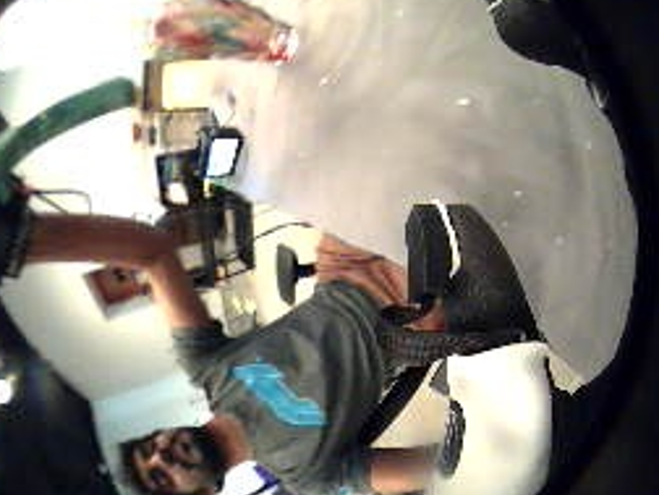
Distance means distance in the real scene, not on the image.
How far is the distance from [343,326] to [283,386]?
16.7cm

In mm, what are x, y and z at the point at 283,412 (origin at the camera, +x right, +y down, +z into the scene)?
(-60, 266, 261)

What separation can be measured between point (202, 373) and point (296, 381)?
195 millimetres

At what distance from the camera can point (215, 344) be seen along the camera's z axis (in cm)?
35.1

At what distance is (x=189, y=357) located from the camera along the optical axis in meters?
0.313

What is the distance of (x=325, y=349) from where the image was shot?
34.9cm

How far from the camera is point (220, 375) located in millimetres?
300

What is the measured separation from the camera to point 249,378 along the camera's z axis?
299mm

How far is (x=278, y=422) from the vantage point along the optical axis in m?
0.249

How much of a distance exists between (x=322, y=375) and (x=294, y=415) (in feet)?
0.264

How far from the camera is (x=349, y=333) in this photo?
0.391 m

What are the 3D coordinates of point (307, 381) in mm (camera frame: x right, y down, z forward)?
(-28, 225, 302)

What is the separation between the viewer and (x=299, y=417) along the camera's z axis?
0.844 feet

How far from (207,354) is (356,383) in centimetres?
29.9

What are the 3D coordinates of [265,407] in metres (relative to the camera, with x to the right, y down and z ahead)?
(-0.092, 0.264, 0.265)

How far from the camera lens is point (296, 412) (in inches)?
10.34
